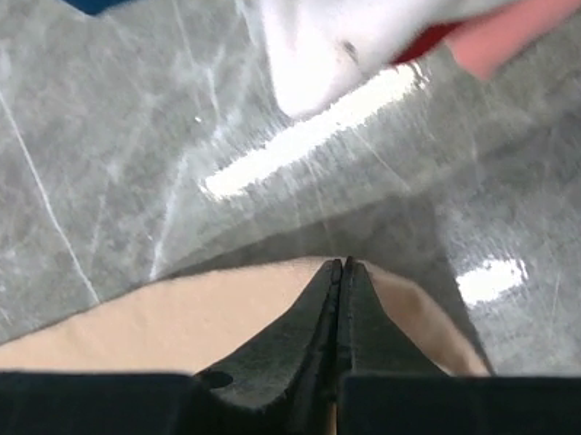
closer to viewer pixel (143,188) vs pixel (318,290): Pixel (318,290).
camera range gap pixel (289,298) over pixel (562,108): 6.5 centimeters.
pixel (195,156) vs pixel (456,157) farther: Pixel (195,156).
pixel (383,287) distance to camera: 18.8 centimeters.
d(pixel (383,287), pixel (318,290)): 7.1 centimeters.
